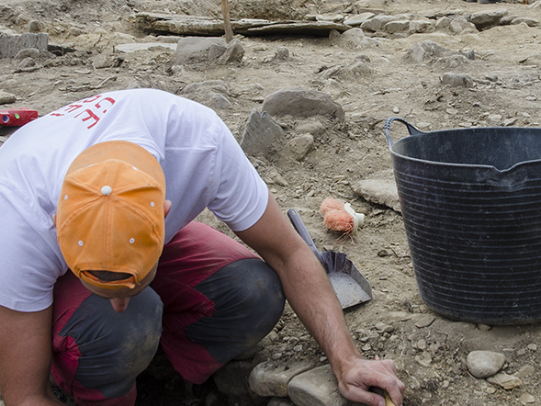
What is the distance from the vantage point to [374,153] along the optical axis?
12.1ft

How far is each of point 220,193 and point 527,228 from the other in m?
0.85

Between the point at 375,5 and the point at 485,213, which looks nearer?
the point at 485,213

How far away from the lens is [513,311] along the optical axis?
7.17ft

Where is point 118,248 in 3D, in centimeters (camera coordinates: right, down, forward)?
(-31, 9, 173)

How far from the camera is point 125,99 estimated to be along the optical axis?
6.87 feet

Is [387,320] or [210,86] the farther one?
[210,86]

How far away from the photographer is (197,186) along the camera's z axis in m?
2.13

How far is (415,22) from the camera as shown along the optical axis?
20.5ft

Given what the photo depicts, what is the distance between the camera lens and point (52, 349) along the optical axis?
218 cm

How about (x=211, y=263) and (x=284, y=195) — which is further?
(x=284, y=195)

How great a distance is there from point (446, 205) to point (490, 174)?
0.55ft

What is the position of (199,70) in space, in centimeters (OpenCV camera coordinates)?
(-44, -84, 495)

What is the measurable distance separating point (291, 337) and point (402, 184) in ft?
2.09

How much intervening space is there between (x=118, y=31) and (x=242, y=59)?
148 cm

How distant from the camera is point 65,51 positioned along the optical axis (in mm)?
5621

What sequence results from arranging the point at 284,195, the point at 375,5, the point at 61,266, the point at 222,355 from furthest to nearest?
the point at 375,5 > the point at 284,195 > the point at 222,355 > the point at 61,266

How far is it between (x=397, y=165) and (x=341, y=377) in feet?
2.02

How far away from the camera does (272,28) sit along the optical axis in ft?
18.9

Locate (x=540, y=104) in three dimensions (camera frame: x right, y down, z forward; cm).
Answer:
(148, -54, 406)

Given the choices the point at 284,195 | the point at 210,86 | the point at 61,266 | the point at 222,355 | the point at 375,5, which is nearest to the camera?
the point at 61,266

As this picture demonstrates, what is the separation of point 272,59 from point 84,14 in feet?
7.26

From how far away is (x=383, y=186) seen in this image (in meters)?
3.32
